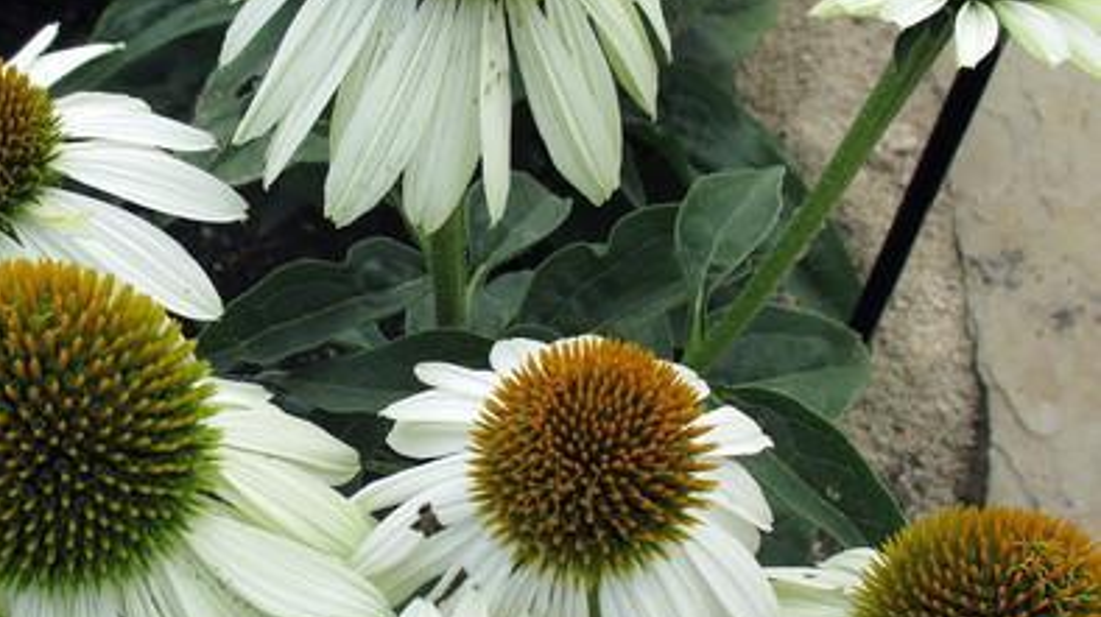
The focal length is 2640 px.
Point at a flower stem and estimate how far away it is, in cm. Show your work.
Position in the image: (828, 185)
Edges: (702, 369), (945, 15)
Size in the image = √((945 − 702)² + (369 − 15)²) = 429 px
Physical size ≈ 5.6 cm
Depth = focal length × physical size / size in the image = 2640 × 5.6 / 429 = 34.5 cm
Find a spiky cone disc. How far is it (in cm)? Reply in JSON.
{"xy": [46, 428], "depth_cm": 29.3}
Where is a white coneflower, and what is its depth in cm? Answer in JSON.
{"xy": [101, 529], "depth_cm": 29.9}
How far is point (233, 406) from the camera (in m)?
0.315
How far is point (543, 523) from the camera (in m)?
0.308
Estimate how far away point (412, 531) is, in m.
0.313
